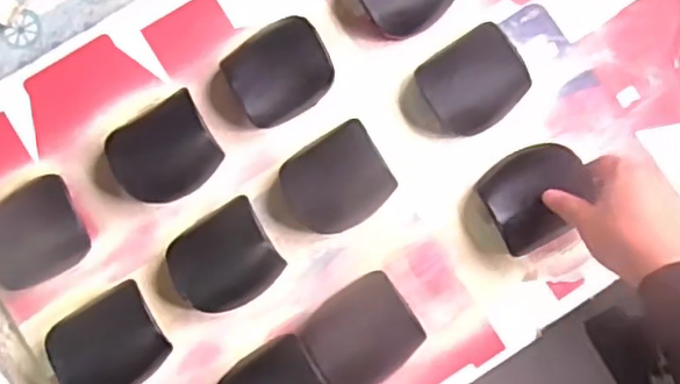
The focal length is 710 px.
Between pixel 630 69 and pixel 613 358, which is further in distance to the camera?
pixel 630 69

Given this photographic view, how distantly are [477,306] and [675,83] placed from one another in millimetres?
297

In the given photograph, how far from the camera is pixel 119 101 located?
0.674m

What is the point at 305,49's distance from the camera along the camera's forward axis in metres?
0.644

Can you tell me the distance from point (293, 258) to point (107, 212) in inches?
7.00

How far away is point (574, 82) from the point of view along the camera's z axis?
70.0 centimetres

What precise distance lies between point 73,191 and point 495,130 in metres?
0.397

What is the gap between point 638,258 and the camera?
1.666ft

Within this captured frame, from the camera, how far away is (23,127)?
2.189ft

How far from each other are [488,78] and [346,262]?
0.215m

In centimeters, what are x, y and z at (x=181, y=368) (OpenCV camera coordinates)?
(-14.4, 16.0, 64.5)

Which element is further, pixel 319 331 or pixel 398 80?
pixel 398 80

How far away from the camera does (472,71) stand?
665 millimetres

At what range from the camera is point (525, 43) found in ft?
2.288

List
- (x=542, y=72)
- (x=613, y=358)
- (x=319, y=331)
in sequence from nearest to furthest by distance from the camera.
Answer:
1. (x=613, y=358)
2. (x=319, y=331)
3. (x=542, y=72)

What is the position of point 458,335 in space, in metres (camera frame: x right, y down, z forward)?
(0.109, 0.132, 0.656)

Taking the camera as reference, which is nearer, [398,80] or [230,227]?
[230,227]

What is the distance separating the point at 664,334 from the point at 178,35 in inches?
19.36

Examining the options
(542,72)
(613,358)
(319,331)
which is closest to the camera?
(613,358)

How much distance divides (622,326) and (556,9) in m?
0.339

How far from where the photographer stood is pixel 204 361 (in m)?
0.645

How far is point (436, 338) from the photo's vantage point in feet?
2.148

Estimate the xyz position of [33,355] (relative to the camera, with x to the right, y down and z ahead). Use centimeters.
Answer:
(-28.1, 15.0, 64.9)
